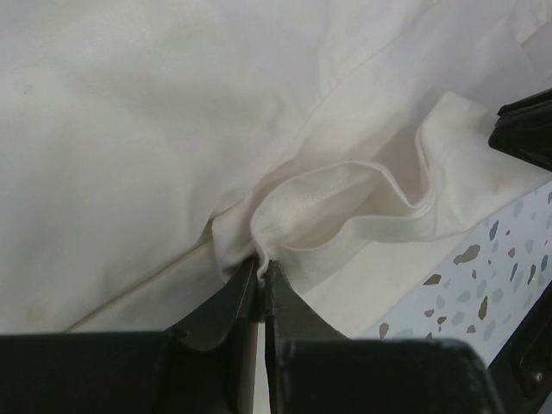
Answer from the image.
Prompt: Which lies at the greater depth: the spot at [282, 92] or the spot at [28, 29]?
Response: the spot at [282, 92]

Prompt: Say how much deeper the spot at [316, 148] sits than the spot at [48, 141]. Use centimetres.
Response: 5.5 cm

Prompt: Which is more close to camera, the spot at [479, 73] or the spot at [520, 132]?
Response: the spot at [520, 132]

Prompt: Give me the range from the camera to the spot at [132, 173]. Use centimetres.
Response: 12.2 cm

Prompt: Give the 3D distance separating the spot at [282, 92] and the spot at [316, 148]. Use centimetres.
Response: 3.1 cm

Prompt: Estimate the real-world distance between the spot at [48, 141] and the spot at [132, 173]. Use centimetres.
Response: 2.7 cm

